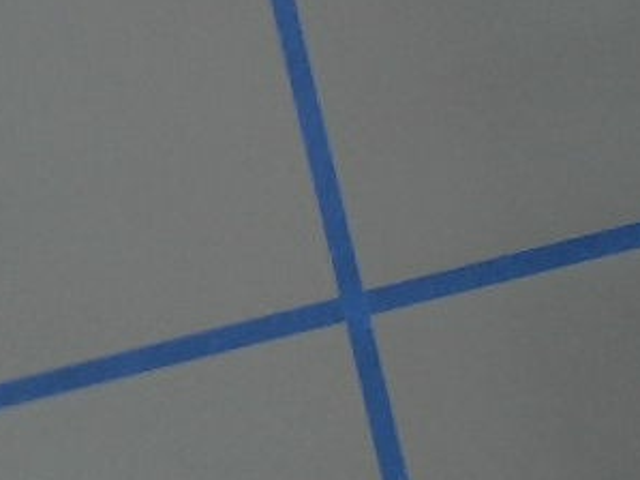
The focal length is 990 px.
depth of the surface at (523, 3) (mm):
400
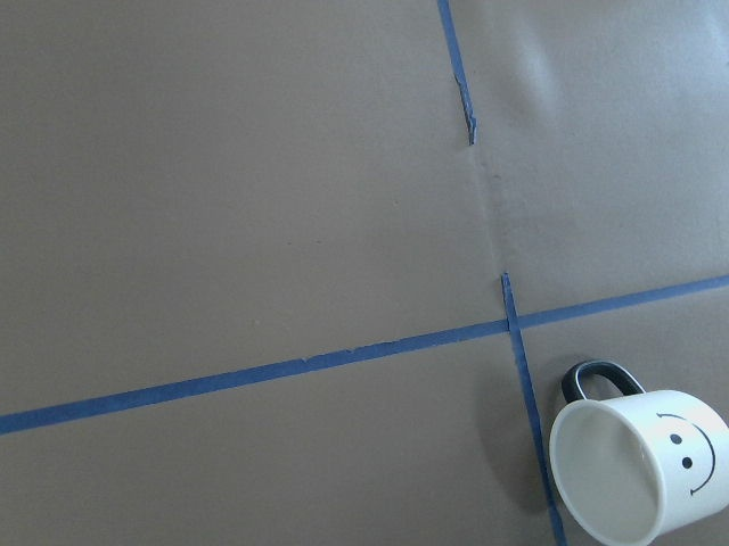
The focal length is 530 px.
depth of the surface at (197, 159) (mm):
349
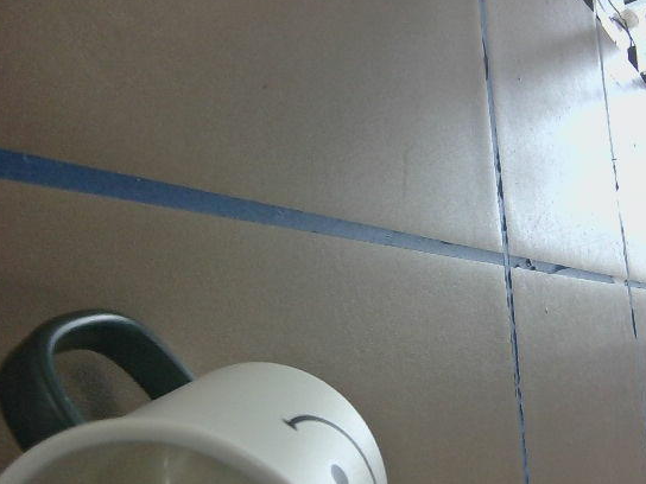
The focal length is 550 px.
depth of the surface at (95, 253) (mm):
199
